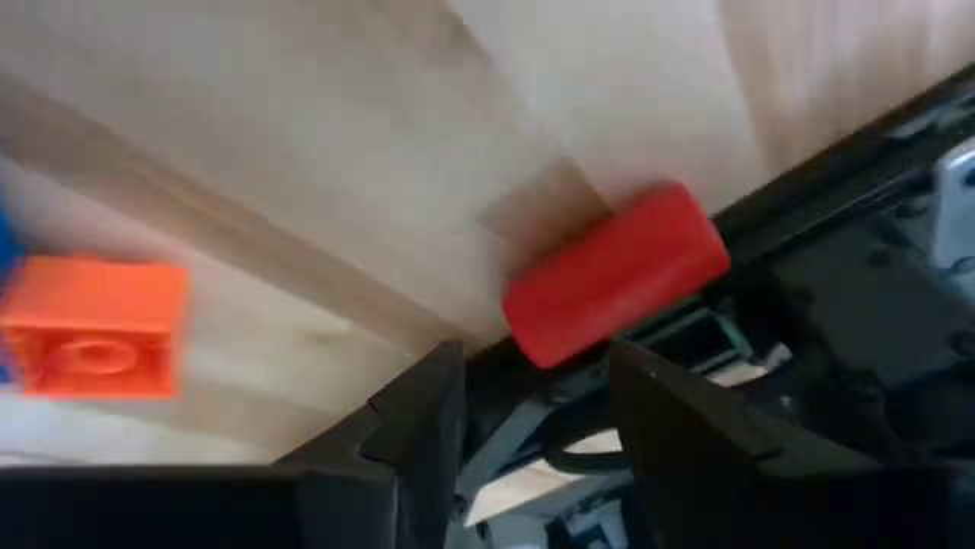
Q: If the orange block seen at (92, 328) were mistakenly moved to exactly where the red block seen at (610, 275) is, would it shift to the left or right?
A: right
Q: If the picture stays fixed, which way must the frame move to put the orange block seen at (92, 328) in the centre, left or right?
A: left
